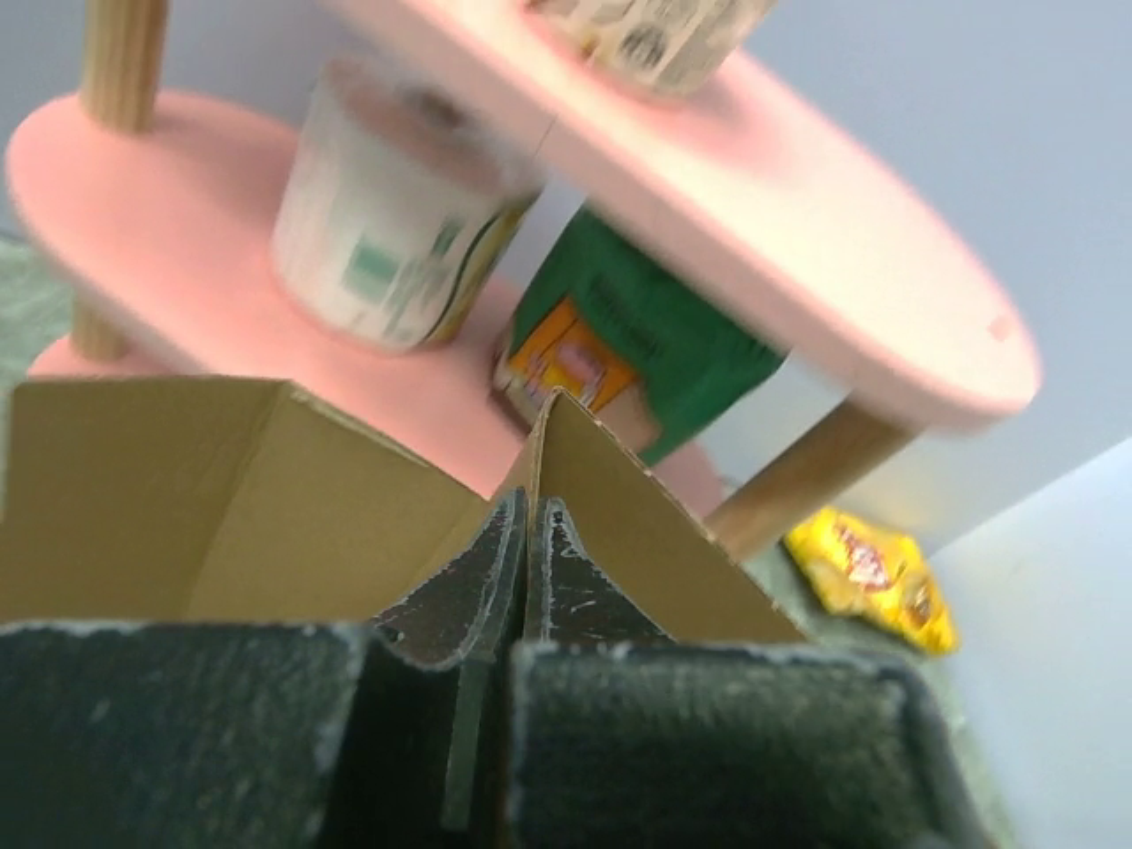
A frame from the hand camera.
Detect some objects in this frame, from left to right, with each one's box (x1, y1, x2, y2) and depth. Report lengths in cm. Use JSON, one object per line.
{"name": "pink shelf", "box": [7, 92, 722, 515], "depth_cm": 30.0}
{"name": "white cylindrical container", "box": [272, 57, 543, 352], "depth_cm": 26.7}
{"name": "pink shelf", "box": [324, 0, 1040, 430], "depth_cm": 20.4}
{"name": "green bag", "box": [493, 207, 785, 465], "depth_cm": 28.1}
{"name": "white cylindrical container", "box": [522, 0, 776, 99], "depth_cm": 19.5}
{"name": "yellow snack bag", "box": [784, 508, 959, 654], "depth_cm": 70.0}

